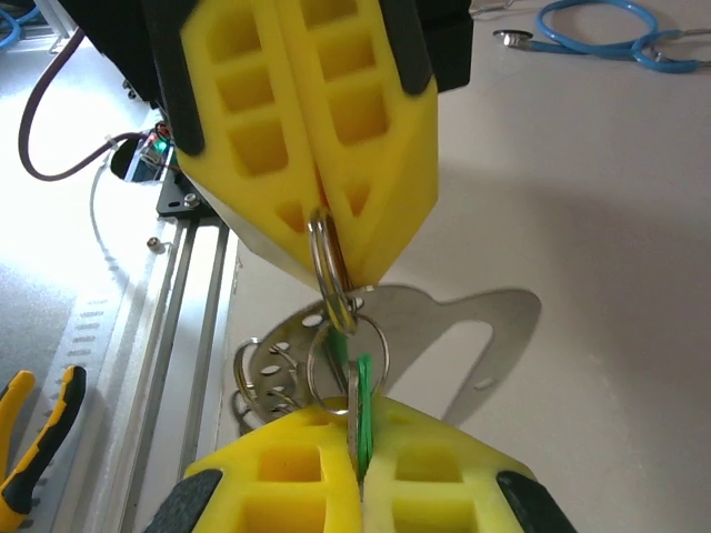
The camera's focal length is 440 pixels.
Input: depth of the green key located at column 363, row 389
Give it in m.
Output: It's about 0.075 m away.
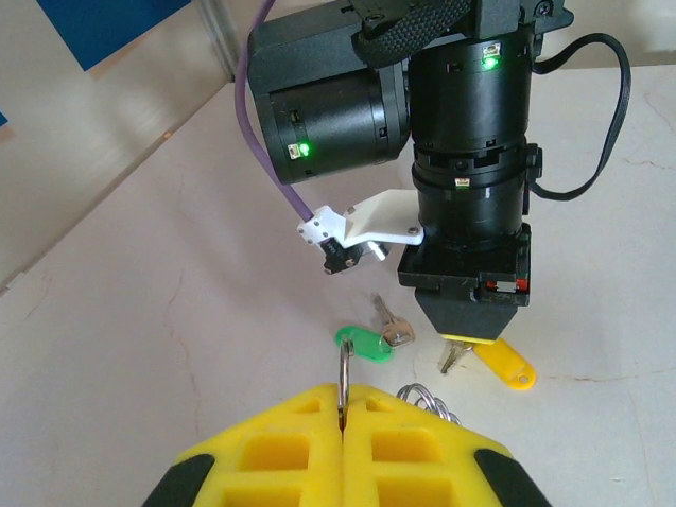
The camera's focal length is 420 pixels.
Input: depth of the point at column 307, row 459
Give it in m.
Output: It's about 0.071 m away.
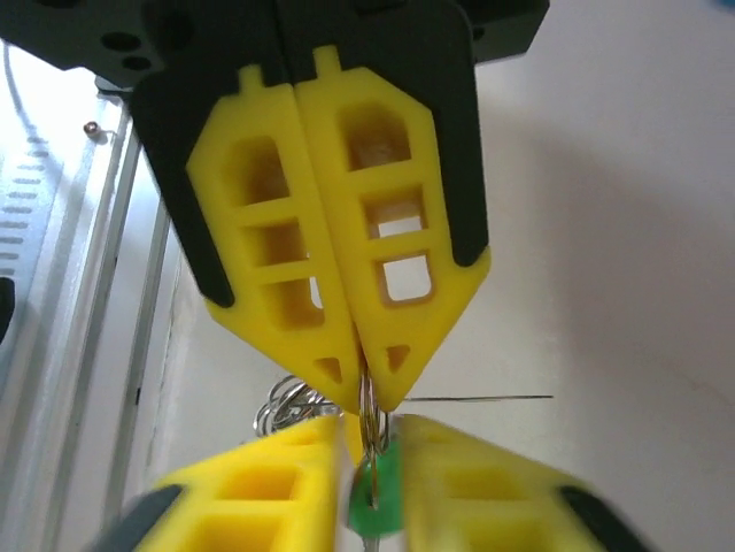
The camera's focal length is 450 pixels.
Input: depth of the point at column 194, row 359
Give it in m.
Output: It's about 0.279 m away.
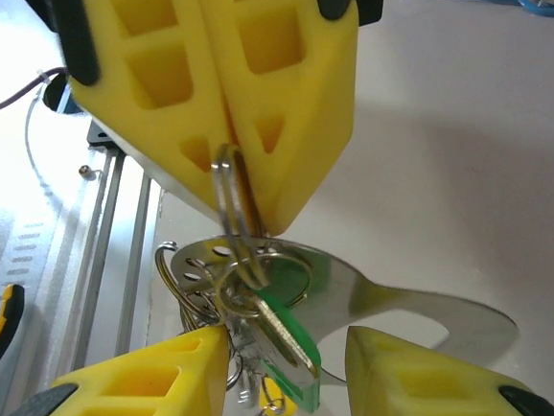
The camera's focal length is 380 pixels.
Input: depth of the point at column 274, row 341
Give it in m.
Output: It's about 0.086 m away.
